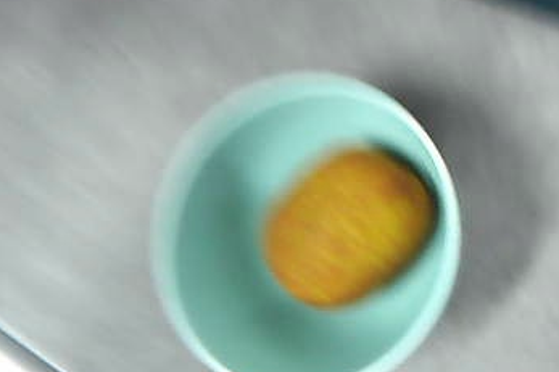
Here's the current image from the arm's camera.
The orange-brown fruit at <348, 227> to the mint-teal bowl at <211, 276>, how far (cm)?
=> 6.8 centimeters
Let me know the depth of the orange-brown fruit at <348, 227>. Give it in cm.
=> 27.3 centimeters
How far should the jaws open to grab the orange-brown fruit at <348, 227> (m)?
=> 0.068 meters
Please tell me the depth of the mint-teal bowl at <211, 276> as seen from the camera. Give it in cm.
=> 30.5 centimeters
